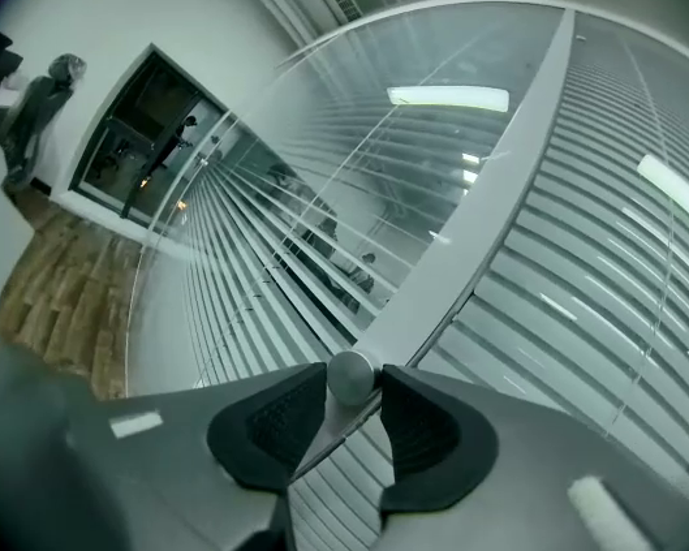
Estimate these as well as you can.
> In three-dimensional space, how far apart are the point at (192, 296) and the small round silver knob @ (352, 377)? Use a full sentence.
The straight-line distance between the point at (192, 296) and the small round silver knob @ (352, 377) is 39 centimeters.
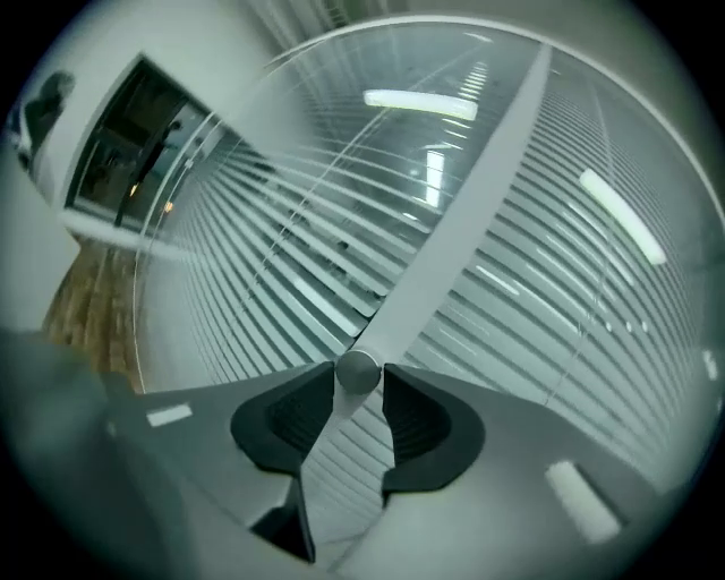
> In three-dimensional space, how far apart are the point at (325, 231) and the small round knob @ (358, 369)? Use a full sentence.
The straight-line distance between the point at (325, 231) and the small round knob @ (358, 369) is 14 centimeters.
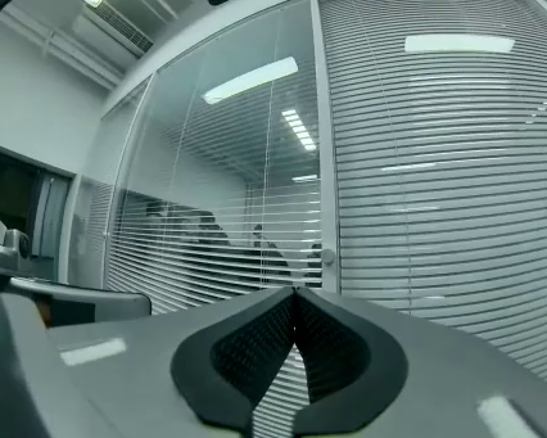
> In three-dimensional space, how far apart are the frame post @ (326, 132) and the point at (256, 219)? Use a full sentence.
The straight-line distance between the frame post @ (326, 132) and the point at (256, 219) is 29 centimeters.
